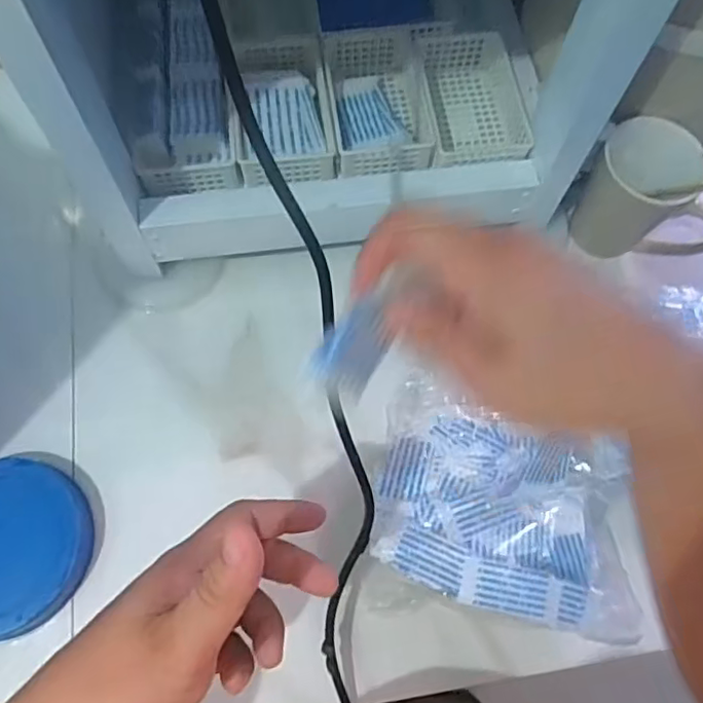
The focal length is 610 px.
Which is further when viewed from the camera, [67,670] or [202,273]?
[202,273]

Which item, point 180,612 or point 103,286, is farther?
point 103,286

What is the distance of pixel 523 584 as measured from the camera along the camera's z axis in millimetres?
408

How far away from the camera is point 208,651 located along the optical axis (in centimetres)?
24.1

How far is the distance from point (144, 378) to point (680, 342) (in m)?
0.392

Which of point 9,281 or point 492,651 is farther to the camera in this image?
point 9,281

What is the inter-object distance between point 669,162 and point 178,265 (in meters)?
0.404

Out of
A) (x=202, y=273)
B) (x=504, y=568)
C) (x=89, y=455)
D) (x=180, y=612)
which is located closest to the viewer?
(x=180, y=612)

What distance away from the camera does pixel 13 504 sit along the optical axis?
0.431 meters

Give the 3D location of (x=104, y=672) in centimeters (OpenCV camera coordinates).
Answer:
(-9.6, 12.5, 23.9)

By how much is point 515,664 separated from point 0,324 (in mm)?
483

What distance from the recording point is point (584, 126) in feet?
1.359

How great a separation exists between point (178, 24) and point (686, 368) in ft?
1.602

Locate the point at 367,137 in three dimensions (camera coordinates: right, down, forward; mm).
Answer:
(13, -172, 492)

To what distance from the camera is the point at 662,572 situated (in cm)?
29.4

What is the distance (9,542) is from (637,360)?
0.414m

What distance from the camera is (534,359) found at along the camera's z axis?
0.829ft

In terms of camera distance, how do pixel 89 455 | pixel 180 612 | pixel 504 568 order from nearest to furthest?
pixel 180 612 < pixel 504 568 < pixel 89 455

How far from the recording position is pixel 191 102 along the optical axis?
1.610 ft

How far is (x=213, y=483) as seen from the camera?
0.476 m

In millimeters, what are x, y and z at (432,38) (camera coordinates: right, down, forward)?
(67, -261, 513)

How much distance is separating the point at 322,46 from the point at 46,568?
44.8 cm

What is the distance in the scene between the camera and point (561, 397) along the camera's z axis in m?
0.252
